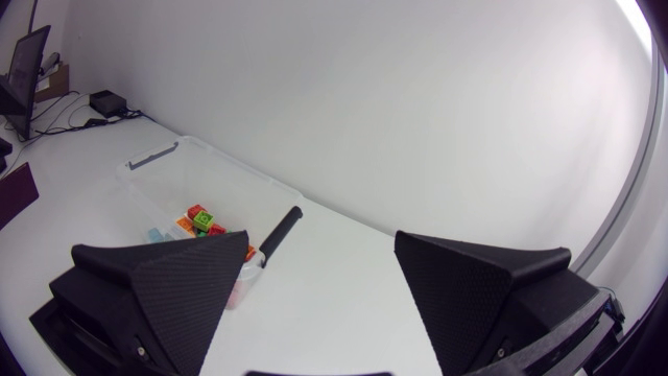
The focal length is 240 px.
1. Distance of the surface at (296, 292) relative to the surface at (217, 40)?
Straight line: 27.5 inches.
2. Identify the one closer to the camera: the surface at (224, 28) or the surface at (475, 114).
That's the surface at (475, 114).
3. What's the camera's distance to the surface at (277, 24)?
I'd say 20.2 inches.
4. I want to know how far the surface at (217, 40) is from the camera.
The camera is 22.4 inches from the surface at (217, 40).
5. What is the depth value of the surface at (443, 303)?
Roughly 2.4 inches.
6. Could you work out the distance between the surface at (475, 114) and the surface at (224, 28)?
The distance is about 28.1 inches.
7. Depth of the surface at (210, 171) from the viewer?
16.4 inches or so.
